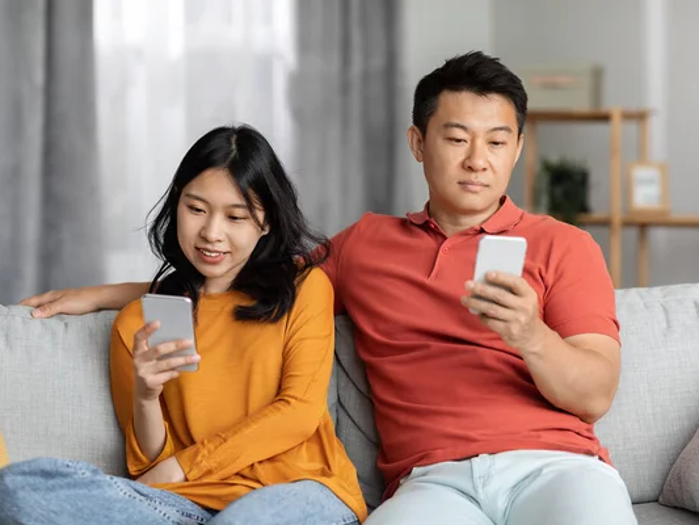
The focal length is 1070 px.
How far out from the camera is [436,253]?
6.19ft

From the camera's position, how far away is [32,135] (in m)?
3.09

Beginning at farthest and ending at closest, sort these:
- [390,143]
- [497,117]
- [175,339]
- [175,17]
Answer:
[390,143] → [175,17] → [497,117] → [175,339]

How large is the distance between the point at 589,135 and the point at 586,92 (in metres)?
0.32

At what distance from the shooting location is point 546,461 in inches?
64.9

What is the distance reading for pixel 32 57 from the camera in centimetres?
309

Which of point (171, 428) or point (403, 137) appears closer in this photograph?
point (171, 428)

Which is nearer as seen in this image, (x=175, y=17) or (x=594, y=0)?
(x=175, y=17)

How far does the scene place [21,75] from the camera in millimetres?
3079

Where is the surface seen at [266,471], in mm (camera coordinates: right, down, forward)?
(-131, 333, 1701)

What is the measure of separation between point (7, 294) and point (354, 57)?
5.38 ft

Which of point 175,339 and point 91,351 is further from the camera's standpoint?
point 91,351

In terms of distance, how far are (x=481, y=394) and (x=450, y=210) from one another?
1.14 feet

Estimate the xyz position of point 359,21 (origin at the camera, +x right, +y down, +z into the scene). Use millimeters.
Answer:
(40, -919, 4082)

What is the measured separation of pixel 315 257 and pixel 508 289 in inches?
20.1

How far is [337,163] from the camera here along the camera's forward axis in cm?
403

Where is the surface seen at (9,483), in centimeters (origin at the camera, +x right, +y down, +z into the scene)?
(-46, 30, 144)

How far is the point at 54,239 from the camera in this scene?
319 cm

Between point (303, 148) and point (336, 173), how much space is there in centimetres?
17

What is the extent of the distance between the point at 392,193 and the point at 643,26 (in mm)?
1300

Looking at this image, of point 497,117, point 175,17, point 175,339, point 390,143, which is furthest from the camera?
point 390,143

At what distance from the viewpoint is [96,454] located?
1.84 meters

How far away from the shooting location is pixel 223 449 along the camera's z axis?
167 centimetres
